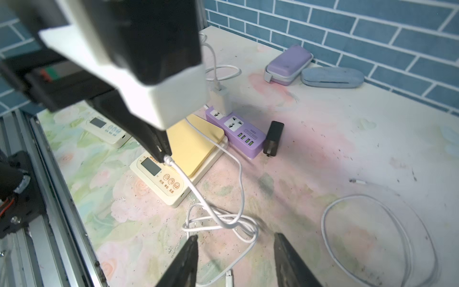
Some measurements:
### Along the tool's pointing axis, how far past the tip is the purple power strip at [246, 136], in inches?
~10.0 inches

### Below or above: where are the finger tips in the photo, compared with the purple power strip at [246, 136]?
below

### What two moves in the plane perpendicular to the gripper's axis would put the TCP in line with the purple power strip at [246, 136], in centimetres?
right 2.9 centimetres, then down 4.5 centimetres

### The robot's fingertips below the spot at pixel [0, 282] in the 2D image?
no

